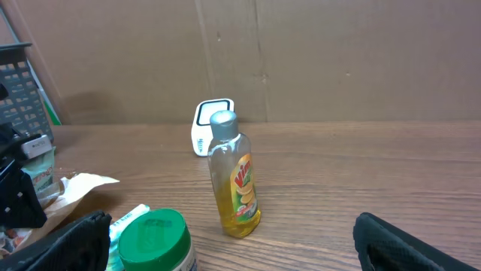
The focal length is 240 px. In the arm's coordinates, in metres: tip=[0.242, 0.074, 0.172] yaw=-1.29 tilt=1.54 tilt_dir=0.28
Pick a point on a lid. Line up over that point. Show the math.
Lid: at (154, 241)
Spot straight below the gripper: below the image
Error right in the image ~ -0.095 m
Error up in the image ~ 0.090 m
Image right, in the arm's axes = (cos(yaw), sin(yaw)) = (cos(-1.29), sin(-1.29)) = (0.277, -0.961)
Image up, in the arm's axes = (-sin(yaw), cos(yaw)) = (0.961, 0.277)
Move = error right * image right + error up * image up = -0.095 * (0.277, -0.961) + 0.090 * (0.961, 0.277) = (0.060, 0.116) m
New position = tip + move = (0.242, 0.074) + (0.060, 0.116) = (0.302, 0.190) m
Length of the move = sqrt(0.060**2 + 0.116**2) = 0.131 m
Lined up before moving (within 0.02 m)? 0.131 >= 0.02, so no
